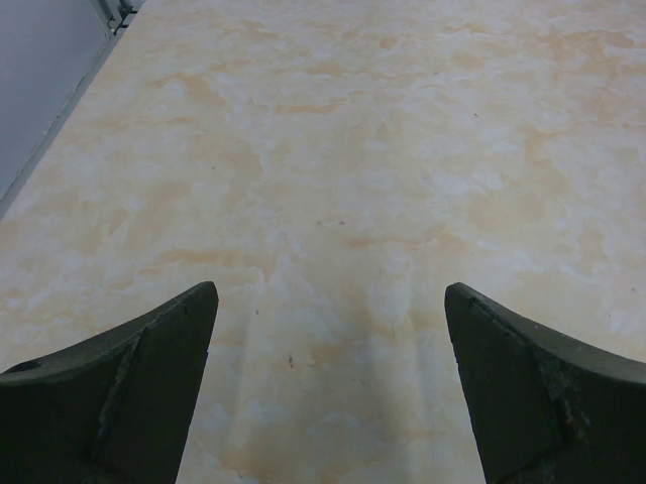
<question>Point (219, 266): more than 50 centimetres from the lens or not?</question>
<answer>No</answer>
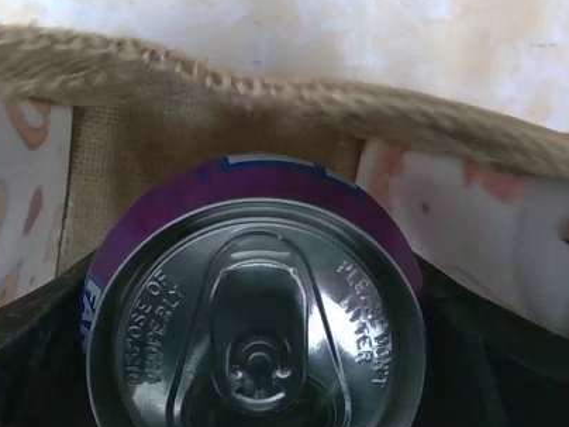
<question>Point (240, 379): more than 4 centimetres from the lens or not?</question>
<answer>Yes</answer>
